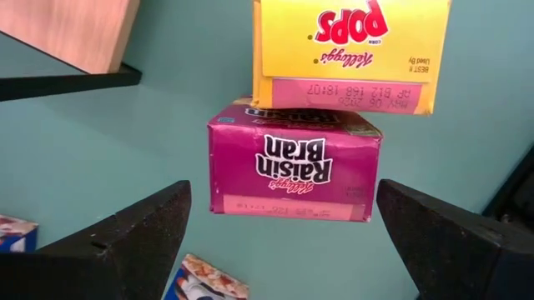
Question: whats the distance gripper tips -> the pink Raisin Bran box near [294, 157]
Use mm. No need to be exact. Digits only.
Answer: 19

